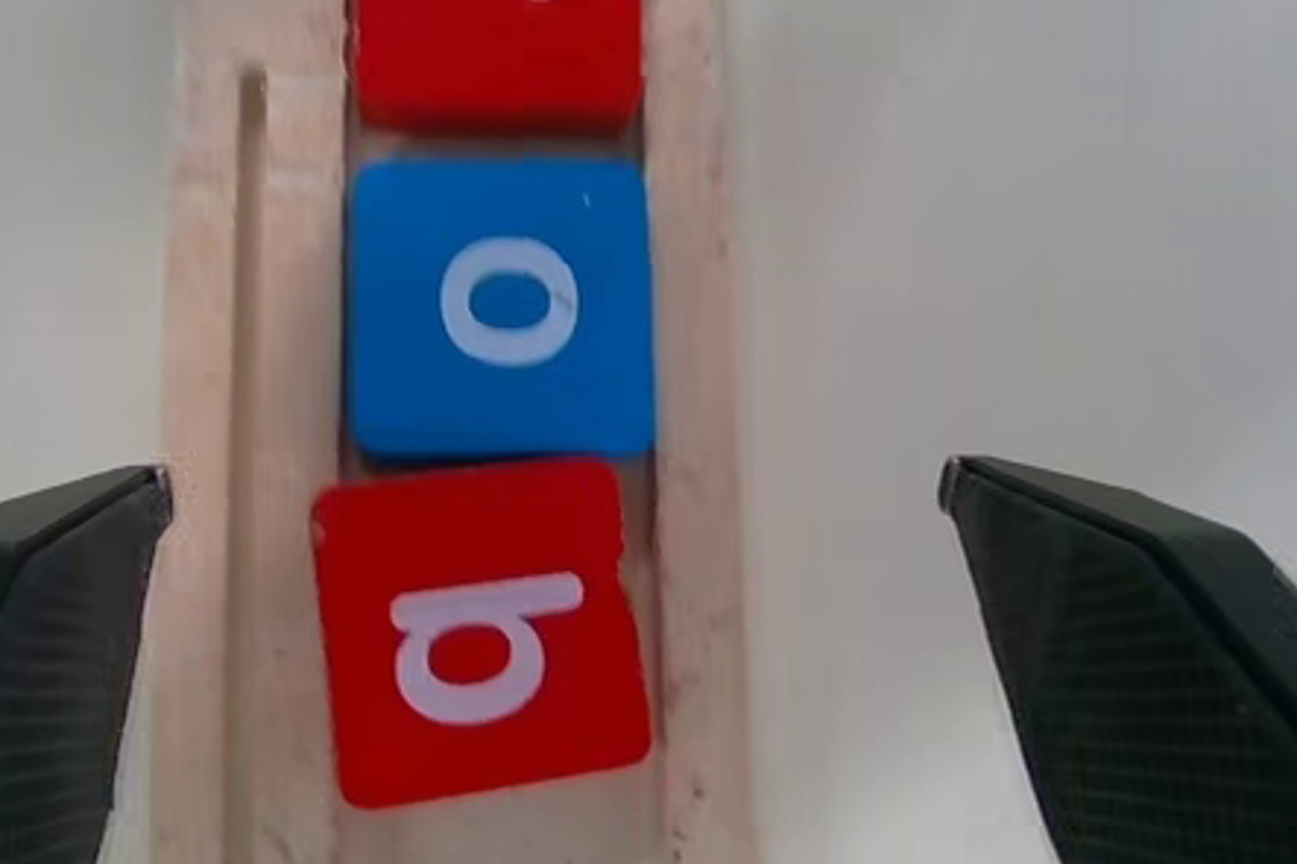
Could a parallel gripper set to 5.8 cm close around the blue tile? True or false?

True

